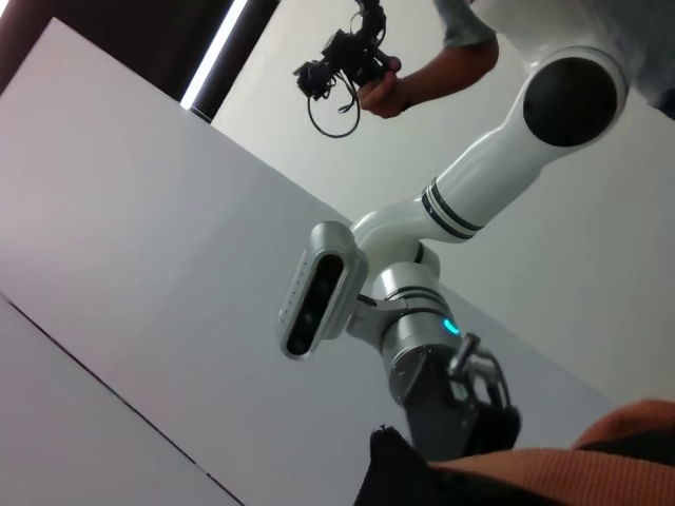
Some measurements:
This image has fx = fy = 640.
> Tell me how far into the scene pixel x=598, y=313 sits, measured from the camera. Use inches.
96.6 in from the camera.
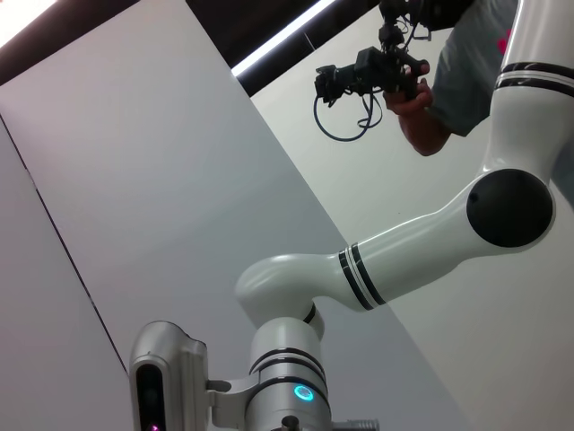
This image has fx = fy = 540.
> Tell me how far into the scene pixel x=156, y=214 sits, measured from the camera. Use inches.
36.3 in from the camera.
